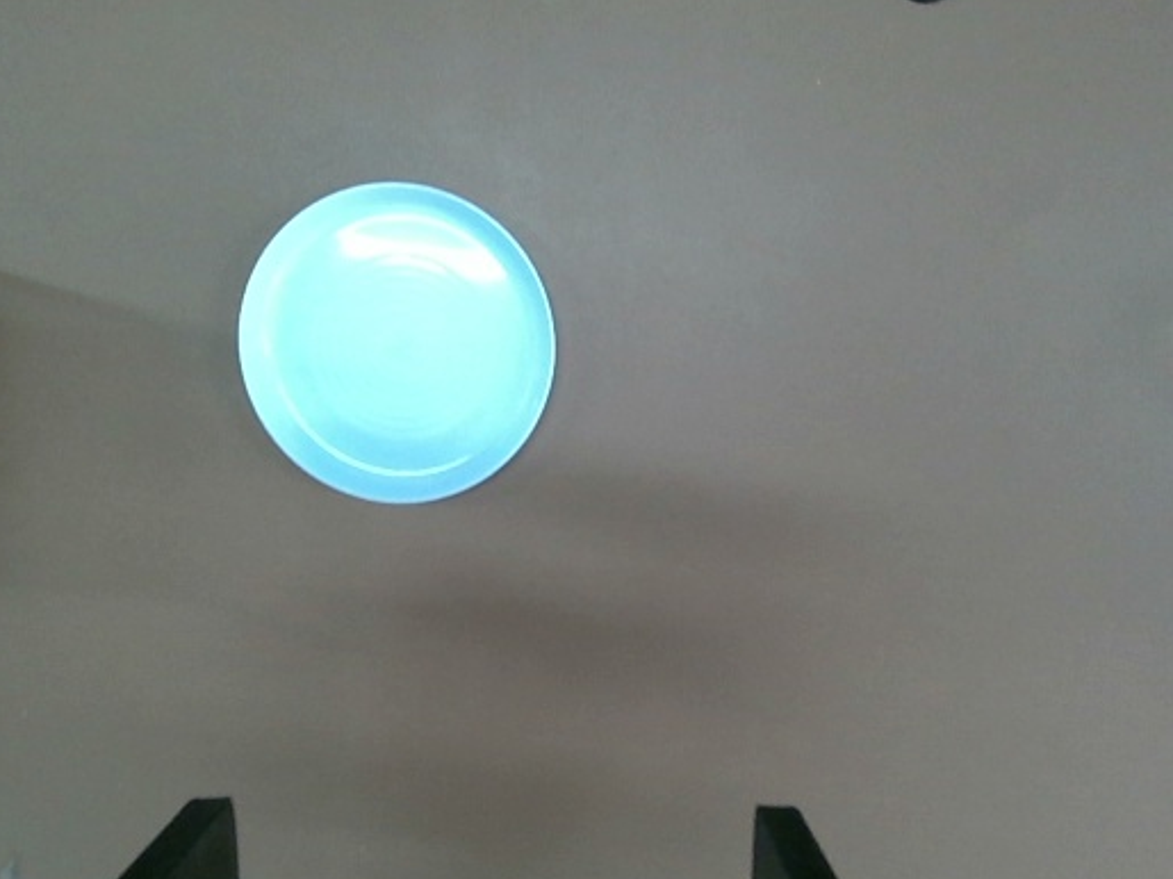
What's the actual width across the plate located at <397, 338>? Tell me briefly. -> Around 18.6cm across.
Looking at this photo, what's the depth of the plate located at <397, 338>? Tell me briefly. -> Approximately 53.2cm.
